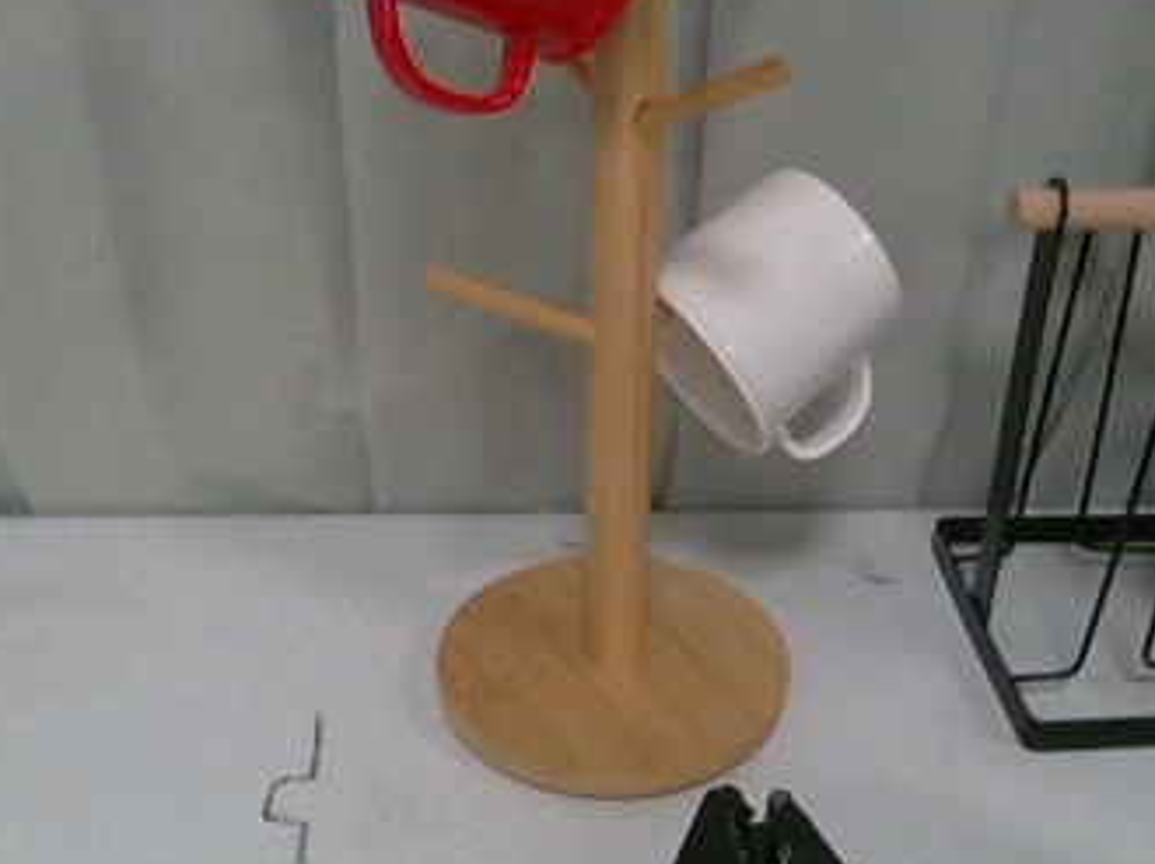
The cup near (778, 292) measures 8.1 cm across.
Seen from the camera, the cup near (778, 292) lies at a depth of 42.2 cm.
